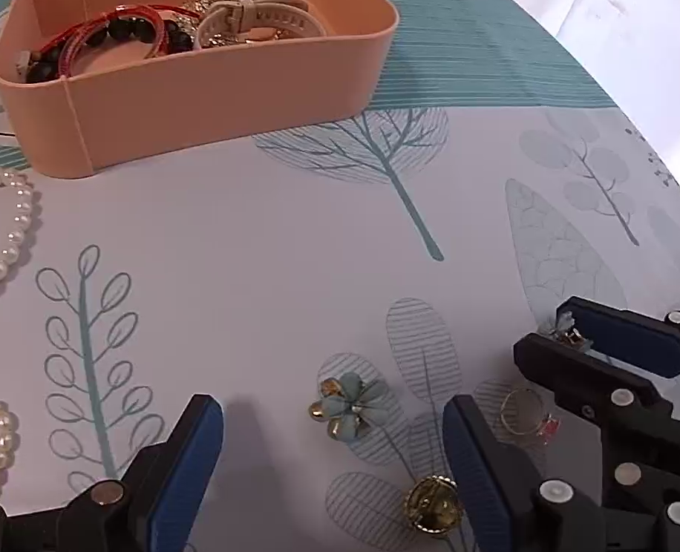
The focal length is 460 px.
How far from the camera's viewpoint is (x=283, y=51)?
155 mm

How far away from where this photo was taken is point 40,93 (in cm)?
12.3

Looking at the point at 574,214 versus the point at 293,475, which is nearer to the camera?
the point at 293,475

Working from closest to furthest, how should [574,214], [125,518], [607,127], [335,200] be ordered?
[125,518], [335,200], [574,214], [607,127]

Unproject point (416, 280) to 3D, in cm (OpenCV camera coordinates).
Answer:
(2.8, 0.1, 16.7)

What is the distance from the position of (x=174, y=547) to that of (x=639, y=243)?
0.242m

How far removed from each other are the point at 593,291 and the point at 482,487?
0.138 metres

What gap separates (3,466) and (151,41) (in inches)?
8.43

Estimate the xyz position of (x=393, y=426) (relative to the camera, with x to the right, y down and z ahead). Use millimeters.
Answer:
(17, 47, 138)

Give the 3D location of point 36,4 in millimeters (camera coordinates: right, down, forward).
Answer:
(-171, -154, 182)

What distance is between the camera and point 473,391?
149mm

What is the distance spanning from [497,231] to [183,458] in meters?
0.153

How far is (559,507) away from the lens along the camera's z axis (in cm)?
6.6

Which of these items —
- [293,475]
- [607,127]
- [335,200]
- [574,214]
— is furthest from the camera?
[607,127]

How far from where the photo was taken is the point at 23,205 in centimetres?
14.8

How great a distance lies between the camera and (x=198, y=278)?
0.151 metres

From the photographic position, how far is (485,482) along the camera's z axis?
3.09 inches

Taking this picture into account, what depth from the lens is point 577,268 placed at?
0.186 metres

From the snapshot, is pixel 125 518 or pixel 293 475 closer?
pixel 125 518

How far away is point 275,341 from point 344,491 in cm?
5.2

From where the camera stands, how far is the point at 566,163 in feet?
0.729

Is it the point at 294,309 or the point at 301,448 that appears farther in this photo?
the point at 294,309

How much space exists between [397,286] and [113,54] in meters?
0.189
